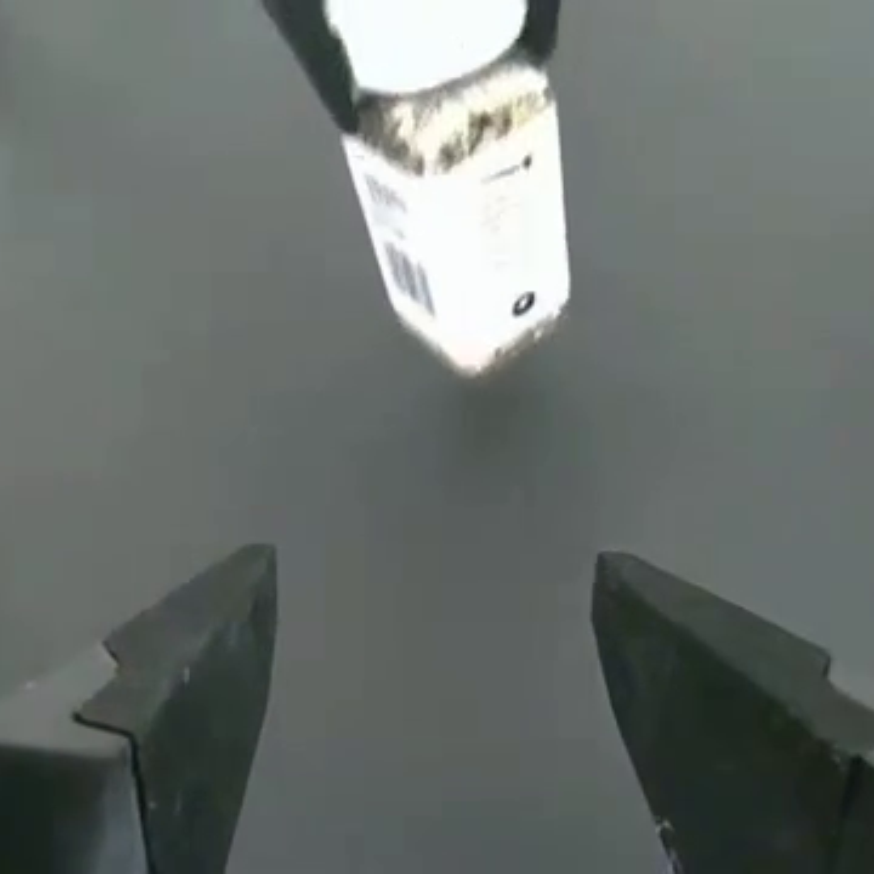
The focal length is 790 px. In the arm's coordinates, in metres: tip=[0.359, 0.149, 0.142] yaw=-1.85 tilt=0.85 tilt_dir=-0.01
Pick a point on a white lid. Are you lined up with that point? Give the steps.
White lid: at (416, 40)
Going straight down, the gripper lands at: (542, 707)
Error right in the picture ~ -0.001 m
Error up in the picture ~ 0.113 m
Picture right, in the arm's axes = (cos(yaw), sin(yaw)) = (cos(-1.85), sin(-1.85)) = (-0.276, -0.961)
Picture up, in the arm's axes = (-sin(yaw), cos(yaw)) = (0.961, -0.276)
Move = error right * picture right + error up * picture up = -0.001 * (-0.276, -0.961) + 0.113 * (0.961, -0.276) = (0.109, -0.030) m
New position = tip + move = (0.359, 0.149) + (0.109, -0.030) = (0.468, 0.119) m
Distance to move = sqrt(0.109**2 + (-0.030)**2) = 0.113 m
Lined up (within 0.02 m)? 0.113 >= 0.02, so no
